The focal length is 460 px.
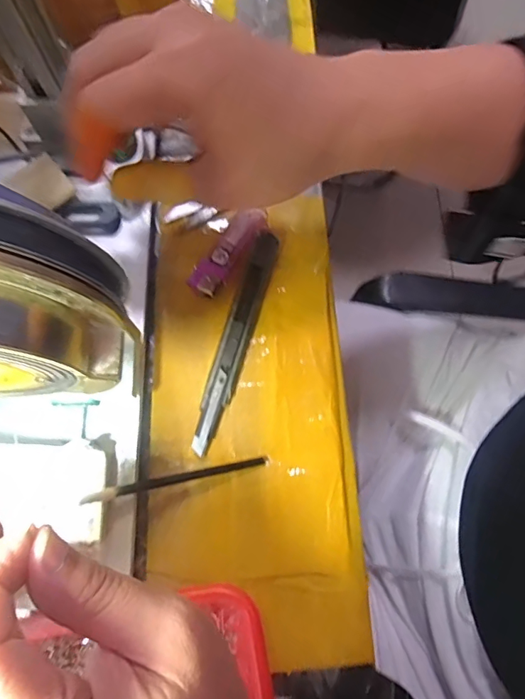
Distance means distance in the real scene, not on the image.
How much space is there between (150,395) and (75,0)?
336mm

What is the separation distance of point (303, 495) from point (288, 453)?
27 millimetres

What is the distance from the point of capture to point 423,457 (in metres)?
0.429

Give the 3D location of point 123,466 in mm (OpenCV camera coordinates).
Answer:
(-84, 73, 277)

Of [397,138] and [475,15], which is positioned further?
[475,15]

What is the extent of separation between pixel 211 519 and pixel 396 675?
25.6 centimetres

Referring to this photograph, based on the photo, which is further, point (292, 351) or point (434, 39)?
point (434, 39)

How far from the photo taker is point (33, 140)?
333mm

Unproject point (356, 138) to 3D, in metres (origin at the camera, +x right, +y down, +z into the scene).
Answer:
(0.048, -0.105, 0.235)

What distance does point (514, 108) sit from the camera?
0.819 feet

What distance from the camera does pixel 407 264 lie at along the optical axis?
1075mm

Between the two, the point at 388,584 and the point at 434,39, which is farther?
the point at 434,39

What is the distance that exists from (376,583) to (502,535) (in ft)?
0.463

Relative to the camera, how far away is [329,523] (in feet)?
0.922

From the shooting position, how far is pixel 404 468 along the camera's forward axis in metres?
0.436

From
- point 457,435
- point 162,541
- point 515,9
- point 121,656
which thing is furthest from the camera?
point 515,9

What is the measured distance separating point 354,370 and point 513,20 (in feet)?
5.487

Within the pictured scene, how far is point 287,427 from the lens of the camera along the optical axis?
29.9cm

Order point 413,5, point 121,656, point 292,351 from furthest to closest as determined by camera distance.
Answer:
1. point 413,5
2. point 292,351
3. point 121,656

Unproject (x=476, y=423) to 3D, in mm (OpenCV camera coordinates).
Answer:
(189, 68, 403)

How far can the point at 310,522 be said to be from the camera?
28.0cm

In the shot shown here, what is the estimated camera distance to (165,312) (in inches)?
12.81

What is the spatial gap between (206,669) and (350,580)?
0.144 metres
